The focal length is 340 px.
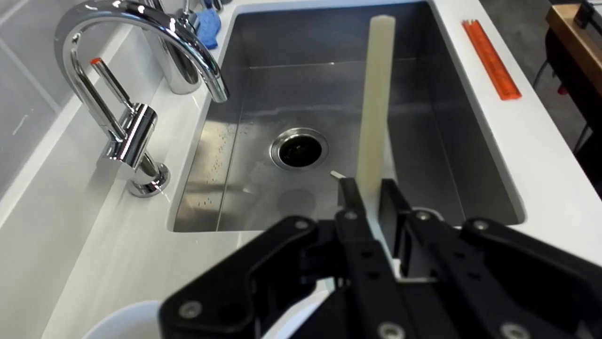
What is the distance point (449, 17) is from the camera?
25.34 inches

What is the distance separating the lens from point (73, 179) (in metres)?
0.389

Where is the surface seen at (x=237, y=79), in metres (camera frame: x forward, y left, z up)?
(0.759, 0.146, 0.200)

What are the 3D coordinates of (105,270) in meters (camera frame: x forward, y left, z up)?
(0.383, 0.220, -0.110)

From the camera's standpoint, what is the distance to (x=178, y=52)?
51.6 cm

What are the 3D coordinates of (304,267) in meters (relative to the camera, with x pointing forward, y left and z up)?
(0.121, 0.000, -0.034)

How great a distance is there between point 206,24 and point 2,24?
0.371 metres

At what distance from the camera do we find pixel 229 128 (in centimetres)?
69.4

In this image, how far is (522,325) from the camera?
70 mm

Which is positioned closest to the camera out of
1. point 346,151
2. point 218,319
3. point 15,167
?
point 218,319

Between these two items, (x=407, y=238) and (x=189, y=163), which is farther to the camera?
(x=189, y=163)

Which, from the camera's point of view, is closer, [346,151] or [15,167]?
[15,167]

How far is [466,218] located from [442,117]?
8.05 inches

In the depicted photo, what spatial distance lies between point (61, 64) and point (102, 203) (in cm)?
19.1

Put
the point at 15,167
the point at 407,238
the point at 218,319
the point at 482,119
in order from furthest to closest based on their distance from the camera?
the point at 482,119
the point at 15,167
the point at 407,238
the point at 218,319

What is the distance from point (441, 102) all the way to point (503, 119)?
0.198 m

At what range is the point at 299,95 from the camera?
0.807m

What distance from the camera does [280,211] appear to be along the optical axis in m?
0.614

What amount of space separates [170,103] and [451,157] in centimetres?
49.0

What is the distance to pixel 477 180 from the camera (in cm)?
50.9

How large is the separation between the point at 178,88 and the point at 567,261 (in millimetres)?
558

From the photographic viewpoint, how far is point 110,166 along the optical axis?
385 mm

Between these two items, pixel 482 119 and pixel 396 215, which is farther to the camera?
pixel 482 119
